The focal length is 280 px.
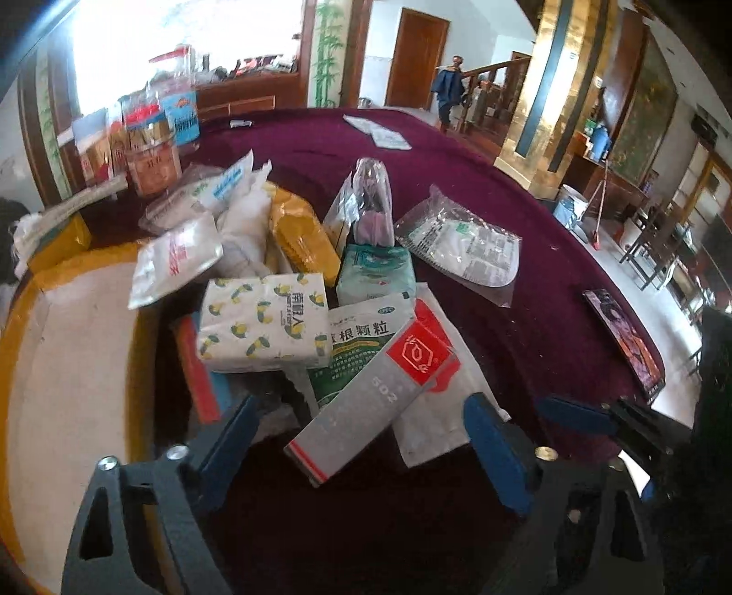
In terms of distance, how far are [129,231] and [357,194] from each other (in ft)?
0.931

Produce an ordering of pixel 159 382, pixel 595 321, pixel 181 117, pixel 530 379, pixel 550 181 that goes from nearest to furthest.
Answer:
pixel 159 382 < pixel 530 379 < pixel 595 321 < pixel 181 117 < pixel 550 181

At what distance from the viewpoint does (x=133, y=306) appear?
0.137 m

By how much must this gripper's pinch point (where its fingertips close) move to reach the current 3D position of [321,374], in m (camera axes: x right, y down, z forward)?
(-0.022, -0.002, 0.021)

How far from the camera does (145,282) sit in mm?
153

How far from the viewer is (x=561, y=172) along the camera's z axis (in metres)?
1.664

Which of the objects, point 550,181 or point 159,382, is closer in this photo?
point 159,382

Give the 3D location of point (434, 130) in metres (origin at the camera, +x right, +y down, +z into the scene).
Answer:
(0.187, -0.471, 0.585)

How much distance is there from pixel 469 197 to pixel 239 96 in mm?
1110

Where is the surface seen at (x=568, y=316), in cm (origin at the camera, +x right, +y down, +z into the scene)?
(21.6, 0.0, 23.5)

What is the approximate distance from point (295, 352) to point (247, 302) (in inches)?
1.53

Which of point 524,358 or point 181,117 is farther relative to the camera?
point 181,117

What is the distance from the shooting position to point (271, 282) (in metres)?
0.151

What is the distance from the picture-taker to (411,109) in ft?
12.074

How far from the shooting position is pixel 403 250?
22.9 cm

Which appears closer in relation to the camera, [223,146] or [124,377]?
[124,377]

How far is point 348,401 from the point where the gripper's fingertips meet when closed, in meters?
0.010

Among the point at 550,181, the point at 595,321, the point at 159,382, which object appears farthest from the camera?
the point at 550,181

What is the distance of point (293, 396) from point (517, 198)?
1.483 ft

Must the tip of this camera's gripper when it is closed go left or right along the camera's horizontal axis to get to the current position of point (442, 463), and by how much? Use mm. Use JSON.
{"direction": "right", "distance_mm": 48}

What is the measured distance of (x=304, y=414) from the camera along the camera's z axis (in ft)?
0.505

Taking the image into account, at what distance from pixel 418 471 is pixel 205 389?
129mm

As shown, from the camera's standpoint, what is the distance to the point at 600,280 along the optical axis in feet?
0.950

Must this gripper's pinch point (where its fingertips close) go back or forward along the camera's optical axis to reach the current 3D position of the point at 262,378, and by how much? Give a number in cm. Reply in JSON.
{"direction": "forward", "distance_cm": 2.3}

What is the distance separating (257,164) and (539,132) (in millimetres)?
2164

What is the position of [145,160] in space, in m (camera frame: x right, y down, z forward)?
(-0.291, -0.209, 0.251)

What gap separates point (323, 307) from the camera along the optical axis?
0.491 ft
